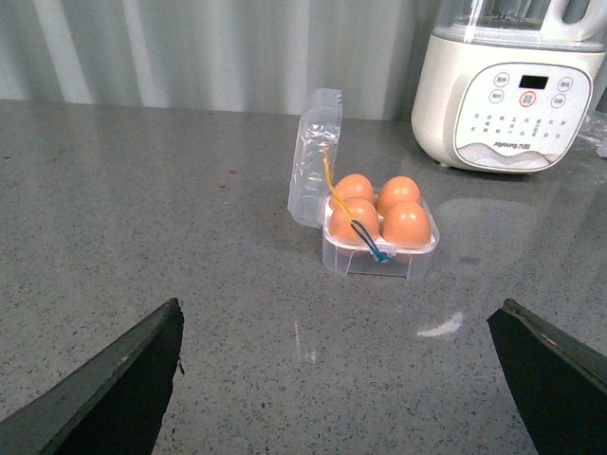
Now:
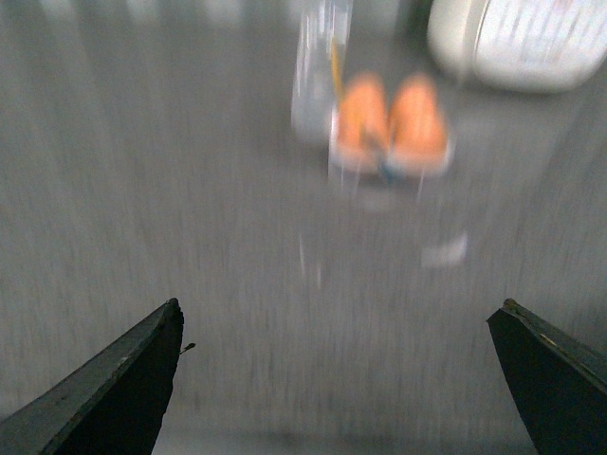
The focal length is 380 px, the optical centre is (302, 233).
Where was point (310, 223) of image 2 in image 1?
[305, 307]
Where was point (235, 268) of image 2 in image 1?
[234, 353]
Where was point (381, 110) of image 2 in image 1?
[369, 203]
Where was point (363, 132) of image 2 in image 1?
[353, 223]
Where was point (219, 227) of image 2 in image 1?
[219, 312]
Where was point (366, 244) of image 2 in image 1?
[358, 327]
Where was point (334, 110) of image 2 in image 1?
[326, 202]
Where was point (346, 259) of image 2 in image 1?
[340, 342]
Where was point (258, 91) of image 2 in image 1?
[257, 182]
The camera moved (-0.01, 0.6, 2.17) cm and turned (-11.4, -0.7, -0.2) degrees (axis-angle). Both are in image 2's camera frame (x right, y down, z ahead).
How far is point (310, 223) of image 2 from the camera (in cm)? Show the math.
In image 1: (305, 307)
Lens distortion: small
With the camera's turn undone = (305, 307) rotated by (11.4, 0.7, 0.2) degrees = (309, 231)
Disparity in y = 231 - 223 = 8 px, too small to triangulate
Estimated depth ~ 28.1 cm
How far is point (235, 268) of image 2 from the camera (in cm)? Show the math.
In image 1: (234, 353)
Lens distortion: small
With the camera's turn undone = (234, 353) rotated by (11.4, 0.7, 0.2) degrees = (241, 273)
Disparity in x = 241 - 235 = 6 px, too small to triangulate
Estimated depth ~ 24.6 cm
